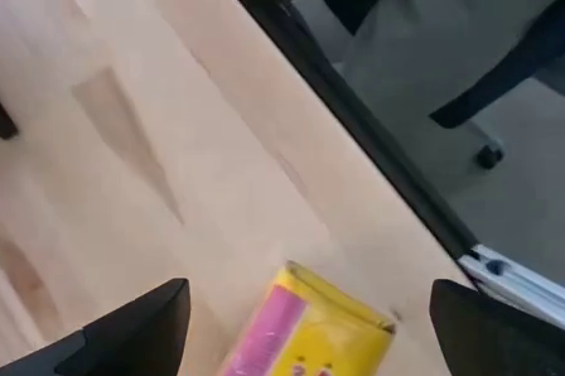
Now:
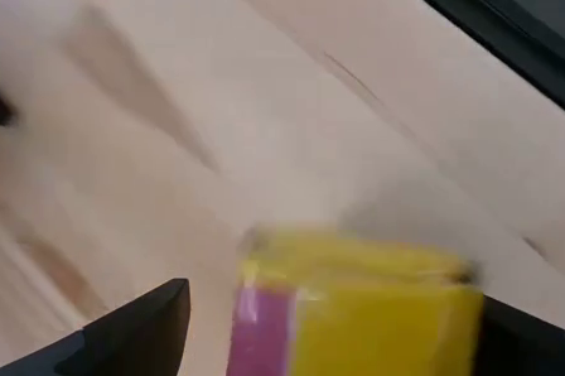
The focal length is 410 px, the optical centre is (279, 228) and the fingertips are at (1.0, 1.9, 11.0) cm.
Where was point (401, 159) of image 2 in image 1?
[319, 240]
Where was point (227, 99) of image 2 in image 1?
[201, 167]
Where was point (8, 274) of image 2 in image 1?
out of view
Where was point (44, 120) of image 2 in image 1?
[41, 143]
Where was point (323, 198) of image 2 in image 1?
[259, 256]
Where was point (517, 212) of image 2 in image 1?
[390, 291]
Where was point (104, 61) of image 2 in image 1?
[106, 112]
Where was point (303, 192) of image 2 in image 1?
[245, 249]
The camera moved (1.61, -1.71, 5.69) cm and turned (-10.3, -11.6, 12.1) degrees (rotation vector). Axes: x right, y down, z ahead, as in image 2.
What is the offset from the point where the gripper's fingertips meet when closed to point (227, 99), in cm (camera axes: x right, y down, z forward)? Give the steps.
In image 1: (201, 167)
Lens distortion: small
Corrected for the turn = (201, 167) rotated by (10.3, 11.6, -12.1) degrees = (264, 101)
Parallax in x = 264 − 227 = 37 px
Pixels from centre = 264 − 279 = -15 px
Depth = (focal length × move right − pixels from centre × move ahead) ÷ parallax = (410 × 1.61 − (-15) × 5.69) ÷ 37 = (660.1 − (-85.35)) ÷ 37 = 745.45 ÷ 37 = 20.1 cm
Right of the camera = (x − centre x) × depth ÷ focal length = (227 − 279) × 20.1 ÷ 410 = -2.5 cm
Down from the camera = (y − centre y) × depth ÷ focal length = (99 − 228) × 20.1 ÷ 410 = -6.3 cm
Offset = (right, down, depth) − fingertips = (-2.5, -6.3, 20.1) − (1.0, 1.9, 11.0) = (-3.5, -8.2, 9.1) cm
Would closing now pinch that exact spot? no
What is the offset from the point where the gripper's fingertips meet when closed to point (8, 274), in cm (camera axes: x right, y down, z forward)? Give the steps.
In image 1: out of view, so can't triangulate
Depth by eye ≈ 22.5 cm
Right of the camera ≈ -15.1 cm
Down from the camera ≈ 2.6 cm
Offset = (right, down, depth) − fingertips = (-15.1, 2.6, 22.5) − (1.0, 1.9, 11.0) = (-16.1, 0.7, 11.5) cm
Would closing now pinch that exact spot? no
